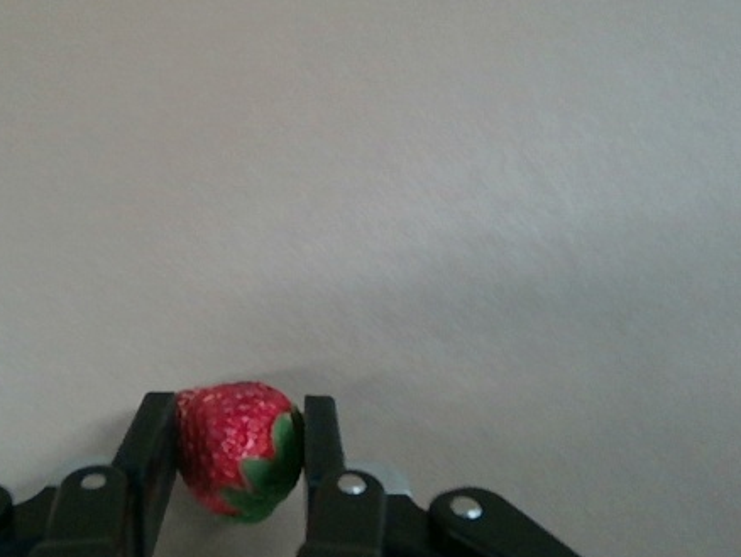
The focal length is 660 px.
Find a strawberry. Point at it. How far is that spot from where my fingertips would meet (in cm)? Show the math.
Where the fingertips would meet: pixel (238, 458), depth ≈ 16.4 cm
Strawberry: pixel (237, 452), depth ≈ 14.1 cm
Forward = object depth - fingertip depth = 14.1 - 16.4 = -2.3 cm
Right of the fingertips ≈ 0.1 cm
Down from the fingertips ≈ -1.0 cm
Distance = √(forward² + right² + down²) = √((-2.3)² + 0.1² + (-1.0)²) = 2.5 cm
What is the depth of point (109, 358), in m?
0.179
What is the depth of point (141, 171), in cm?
19.3
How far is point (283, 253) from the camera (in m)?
0.193
